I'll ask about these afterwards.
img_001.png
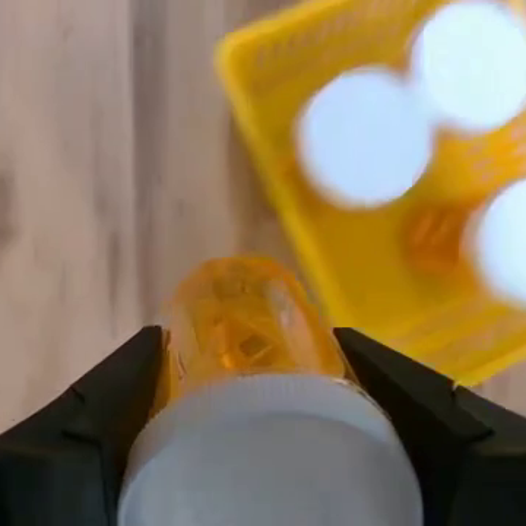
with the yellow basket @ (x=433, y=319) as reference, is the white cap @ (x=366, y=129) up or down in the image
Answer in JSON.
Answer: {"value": "up"}
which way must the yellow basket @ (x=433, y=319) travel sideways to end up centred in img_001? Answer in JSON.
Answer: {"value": "left"}
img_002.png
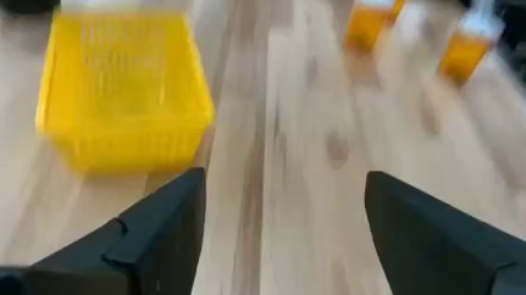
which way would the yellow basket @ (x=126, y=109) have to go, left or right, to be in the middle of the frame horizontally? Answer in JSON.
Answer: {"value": "right"}
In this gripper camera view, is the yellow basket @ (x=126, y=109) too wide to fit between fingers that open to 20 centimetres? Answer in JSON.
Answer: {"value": false}
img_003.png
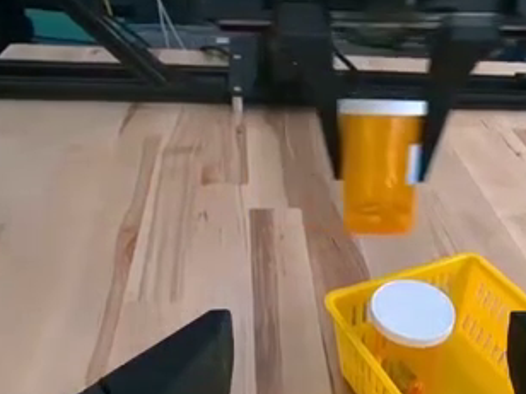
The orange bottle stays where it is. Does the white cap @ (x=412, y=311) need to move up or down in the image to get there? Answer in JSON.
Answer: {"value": "up"}
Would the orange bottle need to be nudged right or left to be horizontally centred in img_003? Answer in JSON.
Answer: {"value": "left"}
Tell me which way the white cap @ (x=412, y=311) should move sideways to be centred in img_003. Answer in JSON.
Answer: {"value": "left"}
